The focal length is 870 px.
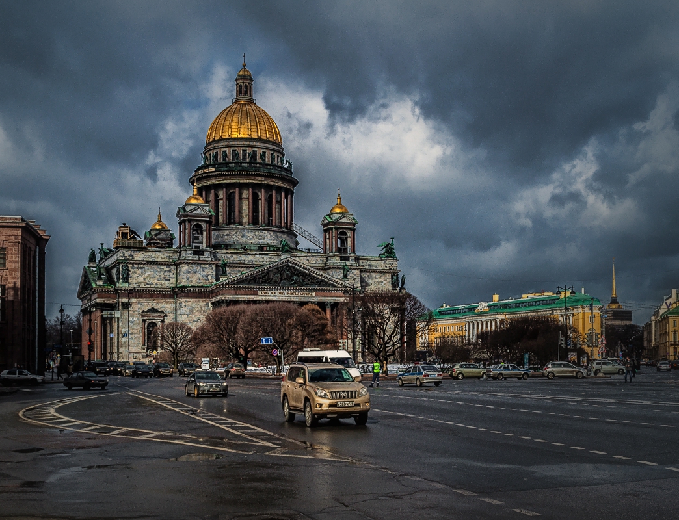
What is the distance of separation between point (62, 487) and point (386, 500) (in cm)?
516

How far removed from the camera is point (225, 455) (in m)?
17.4

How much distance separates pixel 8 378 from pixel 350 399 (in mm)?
46568

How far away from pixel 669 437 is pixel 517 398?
18.2 m

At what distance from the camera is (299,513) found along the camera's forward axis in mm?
11367

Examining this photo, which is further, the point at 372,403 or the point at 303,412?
the point at 372,403

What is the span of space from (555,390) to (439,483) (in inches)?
1353

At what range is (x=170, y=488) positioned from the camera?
43.8 ft

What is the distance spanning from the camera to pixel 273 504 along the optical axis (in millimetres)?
11977

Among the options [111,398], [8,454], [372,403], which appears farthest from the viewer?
[111,398]

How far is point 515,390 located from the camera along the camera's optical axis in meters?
46.8

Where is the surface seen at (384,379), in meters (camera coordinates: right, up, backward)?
(3.70, -9.92, -71.94)

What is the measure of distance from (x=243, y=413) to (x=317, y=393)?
6973 mm

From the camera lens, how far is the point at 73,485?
13836 millimetres

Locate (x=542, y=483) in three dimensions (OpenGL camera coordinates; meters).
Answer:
(3.21, -3.53, -13.68)

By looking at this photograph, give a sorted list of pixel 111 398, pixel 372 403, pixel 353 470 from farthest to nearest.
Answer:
pixel 111 398 → pixel 372 403 → pixel 353 470

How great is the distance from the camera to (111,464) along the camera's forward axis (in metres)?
16.4

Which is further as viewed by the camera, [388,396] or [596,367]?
[596,367]

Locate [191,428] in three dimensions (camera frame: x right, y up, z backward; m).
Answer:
(-4.14, -4.73, -24.23)

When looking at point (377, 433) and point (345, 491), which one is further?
point (377, 433)

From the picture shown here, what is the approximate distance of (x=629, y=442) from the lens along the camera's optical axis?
1922 centimetres

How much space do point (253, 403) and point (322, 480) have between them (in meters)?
22.4

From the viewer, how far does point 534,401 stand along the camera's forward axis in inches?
1411
